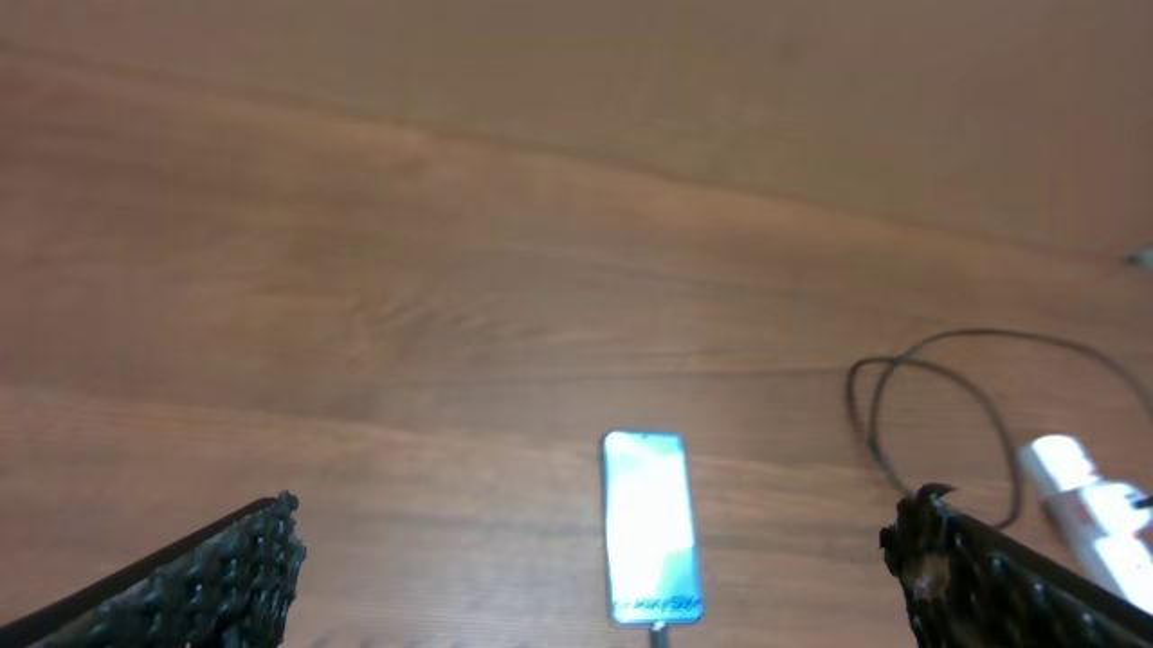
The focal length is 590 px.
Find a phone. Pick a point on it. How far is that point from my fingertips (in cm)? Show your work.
Where the fingertips would meet: at (572, 532), depth ~ 9.5 cm
Phone: at (651, 533), depth ~ 49.4 cm
Forward = object depth - fingertip depth = 49.4 - 9.5 = 39.9 cm
Right of the fingertips ~ 6.3 cm
Down from the fingertips ~ 14.2 cm
Distance = sqrt(forward**2 + right**2 + down**2) = sqrt(39.9**2 + 6.3**2 + 14.2**2) = 42.8 cm
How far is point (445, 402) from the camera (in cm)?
51.9
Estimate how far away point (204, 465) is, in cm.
44.7
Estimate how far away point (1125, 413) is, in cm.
71.2
